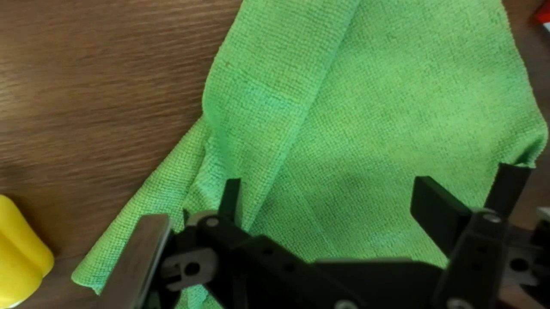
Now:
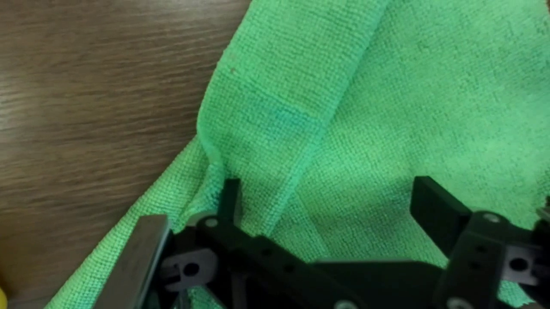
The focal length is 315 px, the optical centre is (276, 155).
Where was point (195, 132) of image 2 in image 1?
[201, 114]
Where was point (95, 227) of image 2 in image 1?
[122, 195]
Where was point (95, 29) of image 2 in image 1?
[114, 27]
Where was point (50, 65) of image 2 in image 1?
[77, 59]
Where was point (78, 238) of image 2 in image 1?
[108, 205]
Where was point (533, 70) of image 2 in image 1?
[491, 54]
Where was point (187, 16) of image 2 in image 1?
[192, 13]
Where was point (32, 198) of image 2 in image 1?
[68, 172]
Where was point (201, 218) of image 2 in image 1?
on the gripper
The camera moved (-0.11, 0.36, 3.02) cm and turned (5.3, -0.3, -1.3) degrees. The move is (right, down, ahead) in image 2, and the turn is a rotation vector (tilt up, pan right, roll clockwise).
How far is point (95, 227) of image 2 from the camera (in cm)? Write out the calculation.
Same point in image 1: (122, 195)
Lens distortion: small
With the camera's turn undone = (122, 195) rotated by (-5.3, 0.3, 1.3) degrees = (120, 221)
Shift in x = 120 - 95 = 25 px
Pixels from centre = 120 - 276 = -156 px
Depth = (focal length * move right - pixels from centre * move ahead) / shift = (315 * (-0.11) - (-156) * 3.02) / 25 = (-34.65 - (-471.12)) / 25 = 436.47 / 25 = 17.5 cm
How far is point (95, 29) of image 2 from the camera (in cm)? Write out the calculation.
Same point in image 1: (114, 27)
Lens distortion: small
With the camera's turn undone = (114, 27) rotated by (-5.3, 0.3, 1.3) degrees = (124, 57)
Shift in x = 124 - 95 = 29 px
Pixels from centre = 124 - 276 = -152 px
Depth = (focal length * move right - pixels from centre * move ahead) / shift = (315 * (-0.11) - (-152) * 3.02) / 29 = (-34.65 - (-459.04)) / 29 = 424.39 / 29 = 14.6 cm
